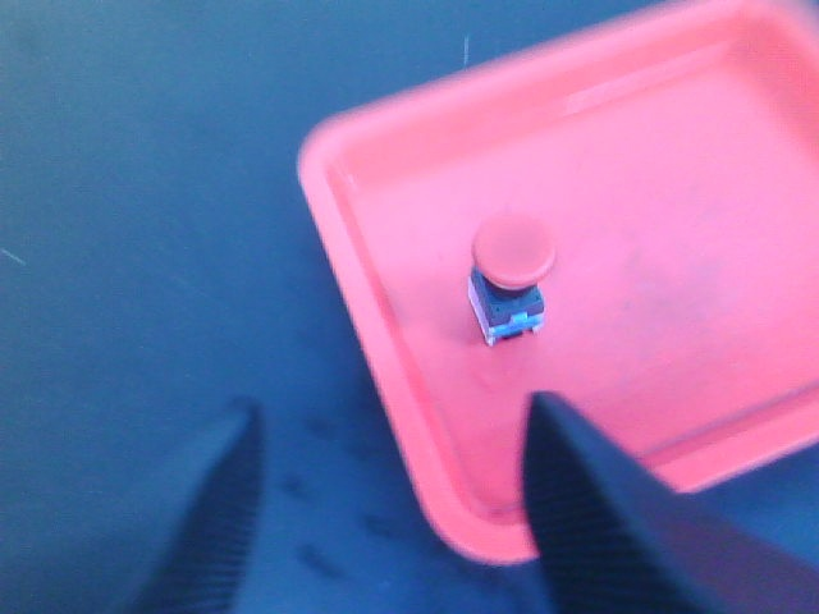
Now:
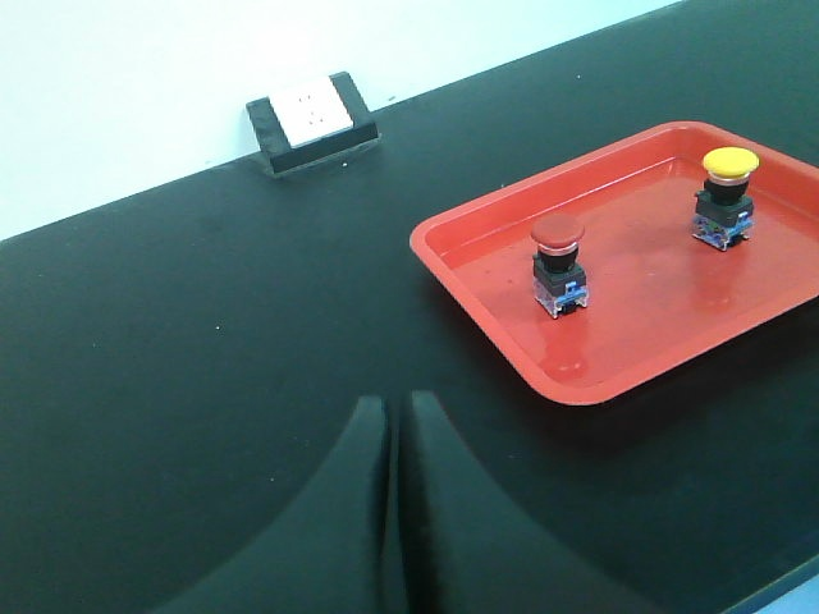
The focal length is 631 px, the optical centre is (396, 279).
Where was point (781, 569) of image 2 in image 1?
out of view
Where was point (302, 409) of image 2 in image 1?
[109, 440]
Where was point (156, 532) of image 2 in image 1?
out of view
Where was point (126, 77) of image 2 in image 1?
out of view
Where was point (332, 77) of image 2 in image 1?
out of view
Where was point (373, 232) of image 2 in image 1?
[264, 115]
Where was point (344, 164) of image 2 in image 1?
out of view
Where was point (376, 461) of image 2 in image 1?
on the gripper
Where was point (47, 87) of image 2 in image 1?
out of view
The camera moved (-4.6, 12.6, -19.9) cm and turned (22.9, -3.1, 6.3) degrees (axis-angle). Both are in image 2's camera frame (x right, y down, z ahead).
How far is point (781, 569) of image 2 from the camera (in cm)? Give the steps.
Match in image 1: out of view, so can't triangulate
Depth: about 32.7 cm
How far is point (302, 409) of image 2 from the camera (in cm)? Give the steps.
Match in image 1: (109, 440)
Lens distortion: small
With the camera's turn undone = (109, 440) rotated by (-22.9, 3.1, -6.3) degrees = (129, 787)
Parallax in y = 787 - 409 = 378 px
Pixels from centre = 787 - 279 = 508 px
Depth = (focal length * move down - pixels from centre * move ahead) / parallax = (631 * 12.6 - 508 * (-19.9)) / 378 = (7950.6 - (-10109.2)) / 378 = 18059.8 / 378 = 47.8 cm
